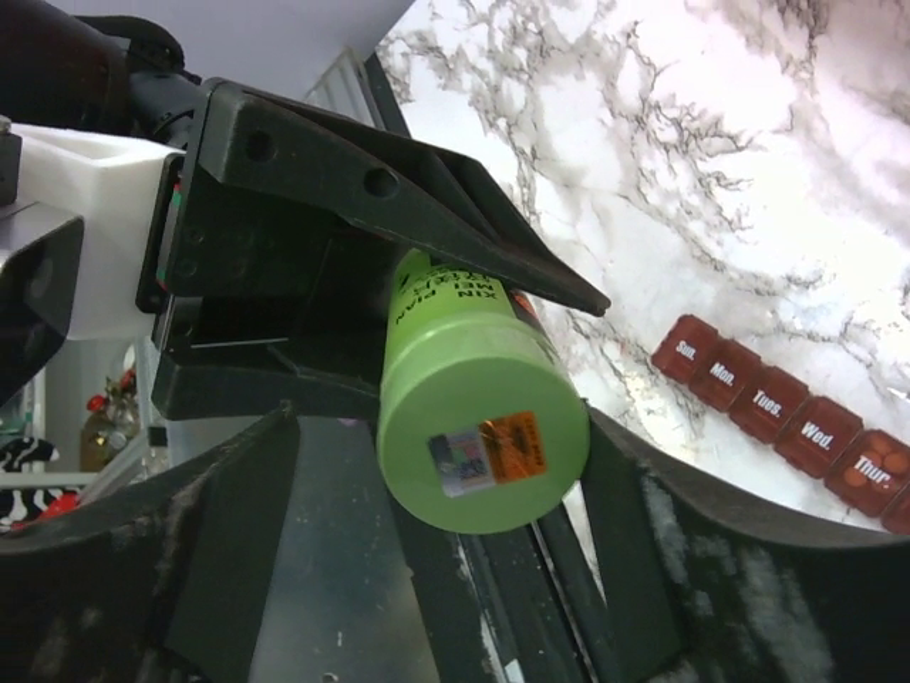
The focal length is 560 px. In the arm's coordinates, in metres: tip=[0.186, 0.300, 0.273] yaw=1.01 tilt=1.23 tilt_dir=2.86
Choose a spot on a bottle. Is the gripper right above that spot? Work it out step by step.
Bottle: at (481, 440)
Where the gripper would land: (436, 418)
Offset right in the image ≈ 0.021 m
Offset up in the image ≈ -0.008 m
Image right, in the arm's axes = (cos(yaw), sin(yaw)) = (cos(1.01), sin(1.01)) = (0.532, 0.847)
Image up, in the arm's axes = (-sin(yaw), cos(yaw)) = (-0.847, 0.532)
Move = offset right · image right + offset up · image up = 0.021 · (0.532, 0.847) + (-0.008) · (-0.847, 0.532) = (0.018, 0.014) m
New position = tip + move = (0.186, 0.300) + (0.018, 0.014) = (0.204, 0.314) m
Length of the move = √(0.018² + 0.014²) = 0.023 m
Lined up (within 0.02 m)? 0.023 ≥ 0.02, so no
